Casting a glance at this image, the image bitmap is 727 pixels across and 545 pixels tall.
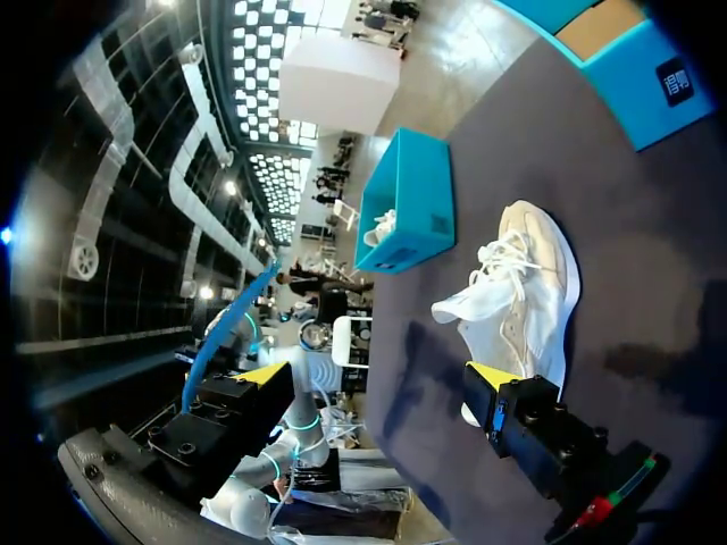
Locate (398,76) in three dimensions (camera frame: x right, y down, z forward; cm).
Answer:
(39.9, -429.2, 370.5)

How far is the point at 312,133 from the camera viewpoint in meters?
6.137

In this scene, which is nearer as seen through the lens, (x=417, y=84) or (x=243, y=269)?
(x=417, y=84)

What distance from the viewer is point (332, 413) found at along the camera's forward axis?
3650 mm

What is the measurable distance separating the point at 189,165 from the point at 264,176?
116.42 inches

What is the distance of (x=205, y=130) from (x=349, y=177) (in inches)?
181.64

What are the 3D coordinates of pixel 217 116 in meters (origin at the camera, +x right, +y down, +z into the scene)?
(-4.529, -4.562, 4.353)

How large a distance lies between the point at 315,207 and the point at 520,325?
300.72 inches

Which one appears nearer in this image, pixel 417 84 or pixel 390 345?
pixel 390 345

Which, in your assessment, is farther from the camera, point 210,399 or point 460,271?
point 460,271

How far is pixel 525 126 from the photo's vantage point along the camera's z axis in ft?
0.958

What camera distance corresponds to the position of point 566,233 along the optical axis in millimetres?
236

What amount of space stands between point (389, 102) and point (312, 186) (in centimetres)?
375.8

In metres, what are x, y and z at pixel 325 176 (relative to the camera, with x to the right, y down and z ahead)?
(-1.668, -3.182, 6.808)

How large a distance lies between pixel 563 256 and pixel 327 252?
22.706ft

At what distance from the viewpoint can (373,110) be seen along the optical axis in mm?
4446

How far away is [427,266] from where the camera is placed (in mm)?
604

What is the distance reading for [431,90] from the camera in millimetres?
2460

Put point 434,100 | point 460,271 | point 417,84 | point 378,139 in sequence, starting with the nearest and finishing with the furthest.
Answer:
point 460,271, point 434,100, point 417,84, point 378,139

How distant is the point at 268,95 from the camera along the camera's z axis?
4434 mm

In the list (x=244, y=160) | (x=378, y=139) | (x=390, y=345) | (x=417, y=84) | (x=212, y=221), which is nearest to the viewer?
(x=390, y=345)

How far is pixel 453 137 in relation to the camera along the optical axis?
1.709 ft

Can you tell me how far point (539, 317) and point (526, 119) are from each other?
339 millimetres
